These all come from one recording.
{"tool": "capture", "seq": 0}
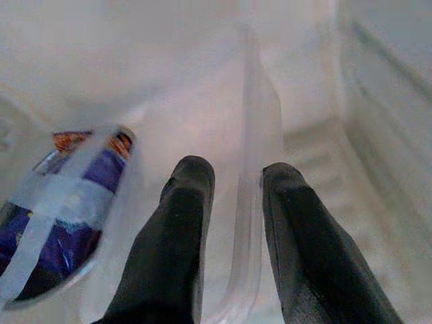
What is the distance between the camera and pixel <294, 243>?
Approximately 6.2cm.
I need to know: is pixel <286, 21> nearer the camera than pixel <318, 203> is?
No.
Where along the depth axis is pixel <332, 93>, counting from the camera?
Approximately 28.5cm.
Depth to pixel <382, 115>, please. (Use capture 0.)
Approximately 23.6cm.
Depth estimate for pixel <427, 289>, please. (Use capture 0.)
Approximately 21.6cm.
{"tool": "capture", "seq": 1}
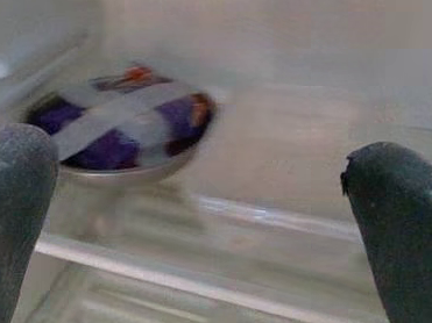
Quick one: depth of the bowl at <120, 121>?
Approximately 35.2cm.
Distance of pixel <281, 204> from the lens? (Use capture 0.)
Approximately 7.2cm.
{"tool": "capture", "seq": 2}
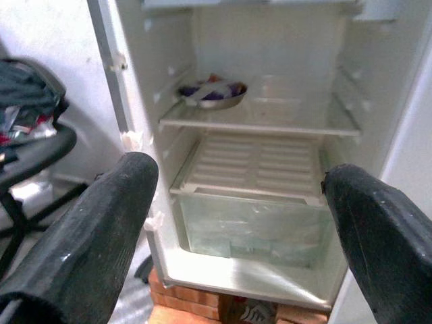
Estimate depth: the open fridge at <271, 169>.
Approximately 62.7cm.
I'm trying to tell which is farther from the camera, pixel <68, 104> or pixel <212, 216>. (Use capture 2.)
Pixel <68, 104>.
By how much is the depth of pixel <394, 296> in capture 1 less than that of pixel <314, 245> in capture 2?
54.6cm.
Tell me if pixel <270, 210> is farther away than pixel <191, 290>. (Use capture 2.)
No.
